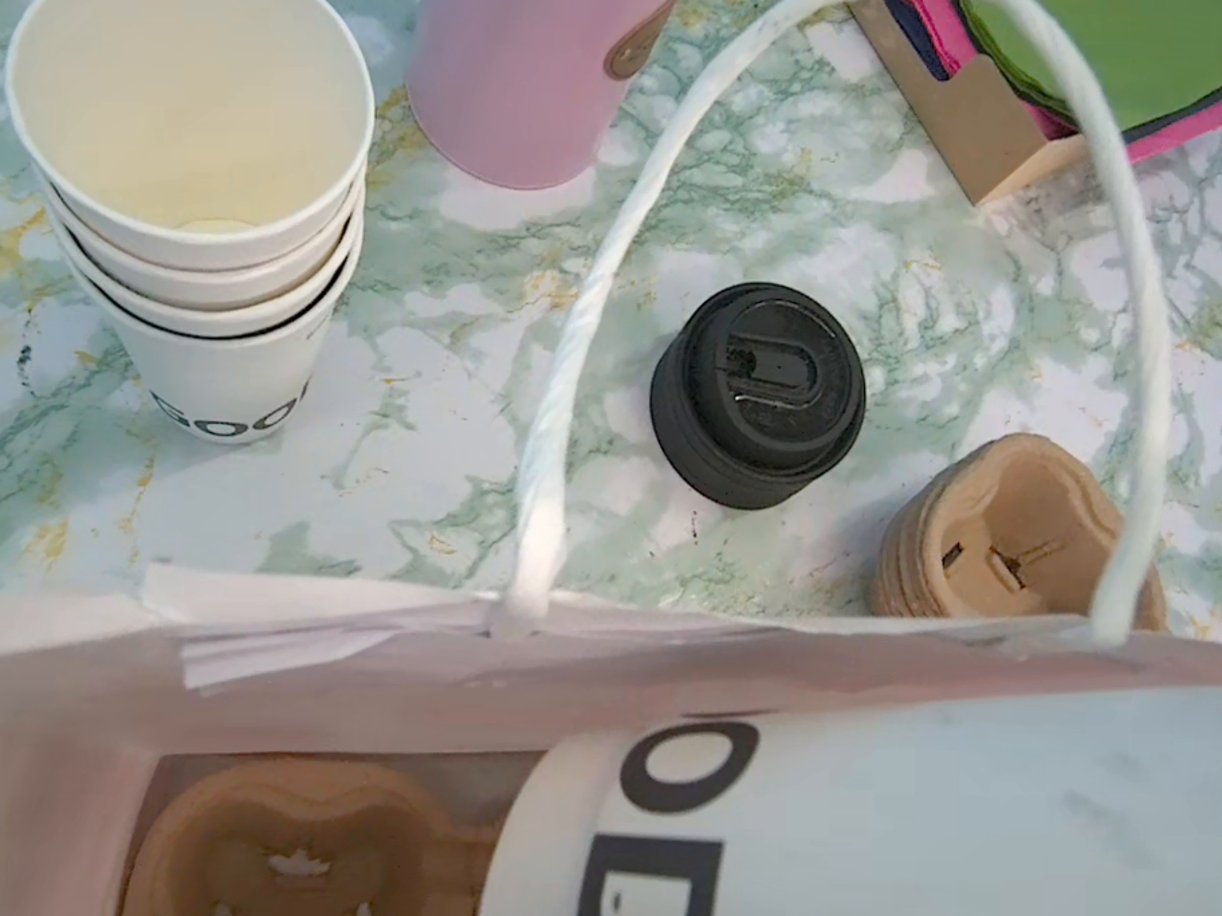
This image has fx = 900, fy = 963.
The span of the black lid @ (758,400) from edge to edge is 93 mm.
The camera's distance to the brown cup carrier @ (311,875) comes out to 322 mm.
